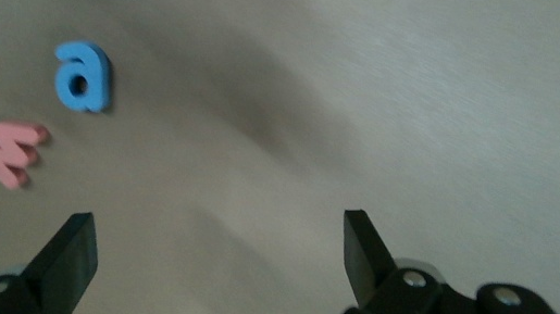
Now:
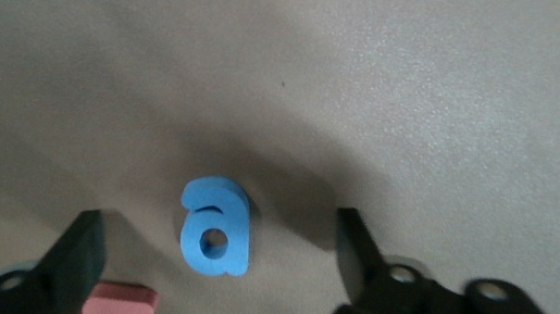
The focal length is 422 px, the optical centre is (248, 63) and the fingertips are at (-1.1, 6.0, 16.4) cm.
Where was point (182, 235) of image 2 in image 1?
[55, 78]
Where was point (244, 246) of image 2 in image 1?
[99, 89]
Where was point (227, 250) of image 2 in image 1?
[88, 92]
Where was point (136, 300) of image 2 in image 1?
[26, 126]
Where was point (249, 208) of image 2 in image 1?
[105, 63]
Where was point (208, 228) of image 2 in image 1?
[74, 74]
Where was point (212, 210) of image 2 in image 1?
[77, 61]
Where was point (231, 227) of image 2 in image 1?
[90, 75]
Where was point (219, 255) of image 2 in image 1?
[82, 95]
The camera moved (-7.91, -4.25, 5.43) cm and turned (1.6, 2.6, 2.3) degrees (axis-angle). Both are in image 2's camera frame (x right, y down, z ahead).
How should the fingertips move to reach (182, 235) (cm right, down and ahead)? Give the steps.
Match in image 1: (55, 78)
Lens distortion: small
Without the rotation = (55, 78) rotated by (-1.6, -2.6, -2.3) degrees = (32, 99)
Parallax in x = 32 − 182 = -150 px
Pixels from centre = 32 − 248 = -216 px
Depth = (focal length × move right − pixels from centre × move ahead) ÷ parallax = (422 × (-7.91) − (-216) × 5.43) ÷ (-150) = (-3338.02 − (-1172.88)) ÷ (-150) = -2165.14 ÷ (-150) = 14.4 cm
Right of the camera = (x − centre x) × depth ÷ focal length = (182 − 248) × 14.4 ÷ 422 = -2.3 cm
Down from the camera = (y − centre y) × depth ÷ focal length = (235 − 63) × 14.4 ÷ 422 = 5.9 cm
From the fingertips = (right, down, depth) − fingertips = (-2.3, 5.9, 14.4) − (-1.1, 6.0, 16.4) = (-1.2, -0.1, -2.0) cm
Would closing now pinch that exact spot? yes
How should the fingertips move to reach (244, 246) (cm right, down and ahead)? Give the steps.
Match in image 1: (99, 89)
Lens distortion: small
Without the rotation = (99, 89) rotated by (-1.6, -2.6, -2.3) degrees = (78, 108)
Parallax in x = 78 − 244 = -166 px
Pixels from centre = 78 − 248 = -170 px
Depth = (focal length × move right − pixels from centre × move ahead) ÷ parallax = (422 × (-7.91) − (-170) × 5.43) ÷ (-166) = (-3338.02 − (-923.1)) ÷ (-166) = -2414.92 ÷ (-166) = 14.5 cm
Right of the camera = (x − centre x) × depth ÷ focal length = (244 − 248) × 14.5 ÷ 422 = -0.1 cm
Down from the camera = (y − centre y) × depth ÷ focal length = (246 − 63) × 14.5 ÷ 422 = 6.3 cm
From the fingertips = (right, down, depth) − fingertips = (-0.1, 6.3, 14.5) − (-1.1, 6.0, 16.4) = (1.0, 0.3, -1.9) cm
Would closing now pinch that exact spot? yes
